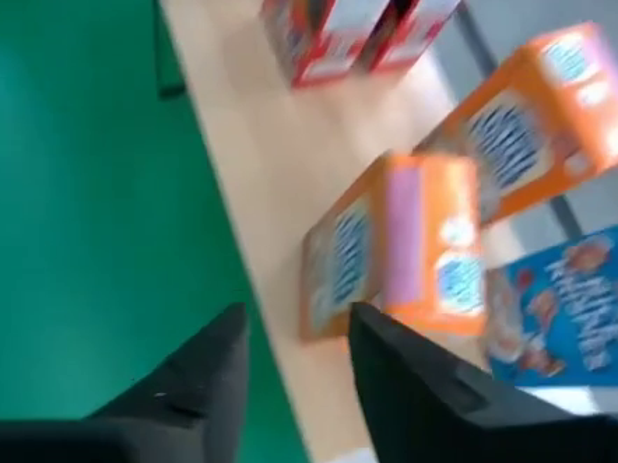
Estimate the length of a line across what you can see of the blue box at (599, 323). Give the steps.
True size ~ 7.7 cm
Edge pixels: (599, 231), (599, 385)
Size in the image = 385 - 231 = 154 px
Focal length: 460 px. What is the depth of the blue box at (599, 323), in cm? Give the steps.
Depth = focal length * true size / size in the image = 460 * 7.7 / 154 = 23.0 cm
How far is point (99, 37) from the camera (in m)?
0.474
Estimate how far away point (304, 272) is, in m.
0.289
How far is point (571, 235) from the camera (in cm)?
145.9
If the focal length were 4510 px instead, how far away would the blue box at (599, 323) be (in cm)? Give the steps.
Depth = focal length * true size / size in the image = 4510 * 7.7 / 154 = 225.5 cm
